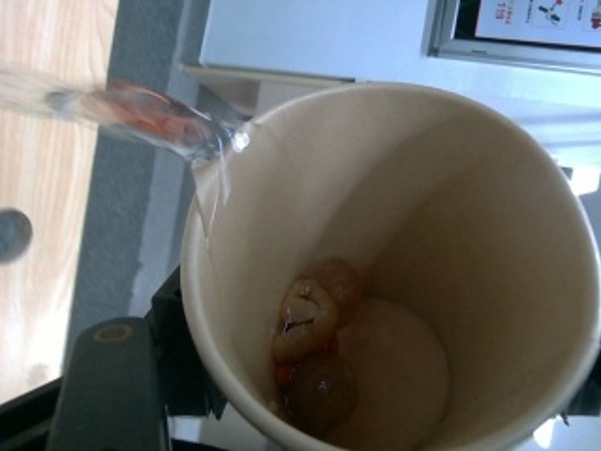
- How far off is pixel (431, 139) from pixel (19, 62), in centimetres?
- It's about 39.8 centimetres.
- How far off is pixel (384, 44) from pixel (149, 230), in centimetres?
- It's about 107.6 centimetres.
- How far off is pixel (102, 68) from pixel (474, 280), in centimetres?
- It's about 46.3 centimetres.
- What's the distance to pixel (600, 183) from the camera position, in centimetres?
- Roughly 153.0 centimetres from the viewpoint.
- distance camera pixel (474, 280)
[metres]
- Around 0.107 metres.
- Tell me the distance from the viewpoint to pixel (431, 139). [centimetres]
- 9.3 centimetres or so.
